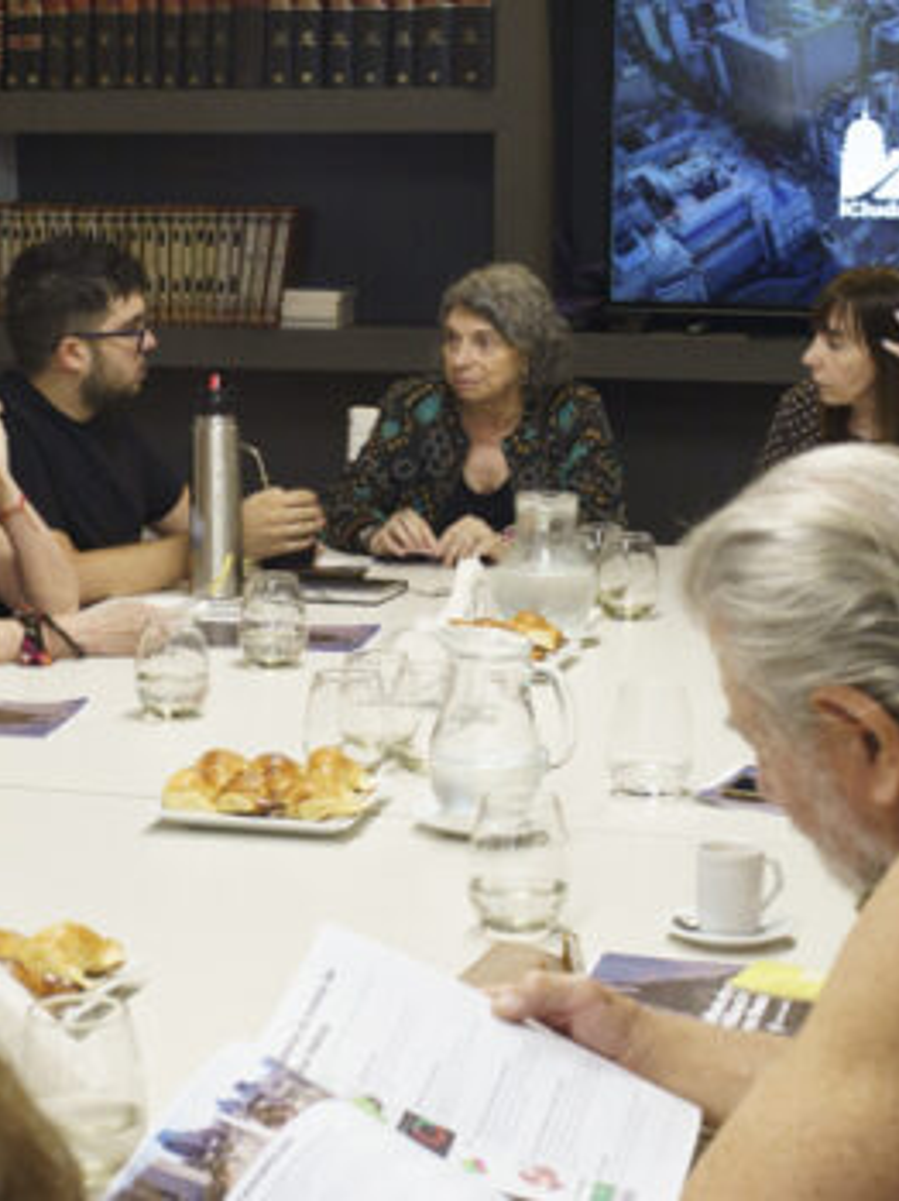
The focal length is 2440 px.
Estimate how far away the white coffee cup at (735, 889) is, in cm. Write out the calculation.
Edge pixels: (735, 842), (735, 936)
Physical size ≈ 8.3 cm
Apparent size = 936 − 842 = 94 px
Depth = focal length × physical size ÷ apparent size = 2440 × 8.3 ÷ 94 = 215.4 cm
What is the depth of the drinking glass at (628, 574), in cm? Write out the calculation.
Edge pixels: (627, 529), (627, 621)
Physical size ≈ 14.5 cm
Apparent size = 621 − 529 = 92 px
Depth = focal length × physical size ÷ apparent size = 2440 × 14.5 ÷ 92 = 384.6 cm
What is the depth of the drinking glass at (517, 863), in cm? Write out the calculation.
Edge pixels: (517, 787), (517, 939)
Physical size ≈ 13.2 cm
Apparent size = 939 − 787 = 152 px
Depth = focal length × physical size ÷ apparent size = 2440 × 13.2 ÷ 152 = 211.9 cm
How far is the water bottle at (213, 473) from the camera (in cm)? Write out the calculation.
Edge pixels: (217, 371), (215, 601)
Physical size ≈ 38.7 cm
Apparent size = √((217 − 215)² + (601 − 371)²) = 230 px
Depth = focal length × physical size ÷ apparent size = 2440 × 38.7 ÷ 230 = 410.6 cm
